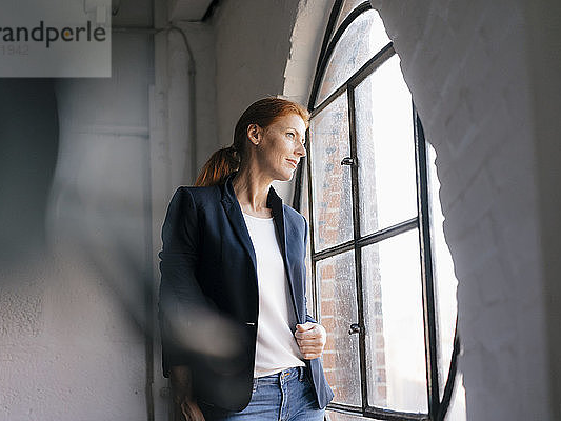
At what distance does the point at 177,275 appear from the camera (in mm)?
2059

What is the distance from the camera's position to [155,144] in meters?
4.85

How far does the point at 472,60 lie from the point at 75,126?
139 inches

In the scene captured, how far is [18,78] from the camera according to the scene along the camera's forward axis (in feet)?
15.8

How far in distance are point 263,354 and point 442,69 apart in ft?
2.69

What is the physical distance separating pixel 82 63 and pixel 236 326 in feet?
10.8

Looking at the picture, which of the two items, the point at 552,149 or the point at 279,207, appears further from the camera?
the point at 279,207

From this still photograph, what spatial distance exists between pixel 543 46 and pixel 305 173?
2375 millimetres

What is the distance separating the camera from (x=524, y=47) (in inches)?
57.7

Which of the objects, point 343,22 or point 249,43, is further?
point 249,43

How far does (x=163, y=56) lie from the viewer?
4.96m

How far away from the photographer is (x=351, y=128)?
10.5 feet

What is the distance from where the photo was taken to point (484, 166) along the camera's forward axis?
1.63m

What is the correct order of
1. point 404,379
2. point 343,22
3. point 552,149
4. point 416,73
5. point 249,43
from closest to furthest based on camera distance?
1. point 552,149
2. point 416,73
3. point 404,379
4. point 343,22
5. point 249,43

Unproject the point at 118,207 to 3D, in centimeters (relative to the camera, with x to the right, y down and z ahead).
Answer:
(-96, -2, 476)

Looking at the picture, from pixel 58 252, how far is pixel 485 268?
348 cm

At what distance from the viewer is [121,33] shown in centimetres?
497

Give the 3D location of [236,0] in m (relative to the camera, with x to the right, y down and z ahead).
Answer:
(-0.24, -1.16, 4.47)

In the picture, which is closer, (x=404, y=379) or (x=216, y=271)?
(x=216, y=271)

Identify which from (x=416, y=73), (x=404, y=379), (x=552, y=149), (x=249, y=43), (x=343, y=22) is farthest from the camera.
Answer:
(x=249, y=43)

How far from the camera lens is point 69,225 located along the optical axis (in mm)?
4674

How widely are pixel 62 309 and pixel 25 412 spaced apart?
594 millimetres

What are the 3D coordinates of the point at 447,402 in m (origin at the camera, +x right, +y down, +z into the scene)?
(0.49, 0.56, 2.37)
